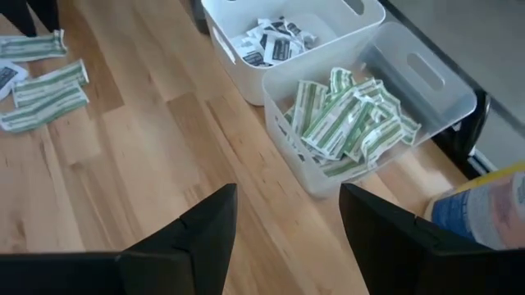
If the robot pushed the green-striped packet at (312, 90) sideways toward the green-and-white strip at (34, 89), would it push to the left or right, as seen by the camera? Answer: left
Suppose a hand passes sideways just in front of the lens, blocking the green-and-white strip at (34, 89) later than the green-striped packet at (312, 90). From which side, left or right, did it enter? Answer: right
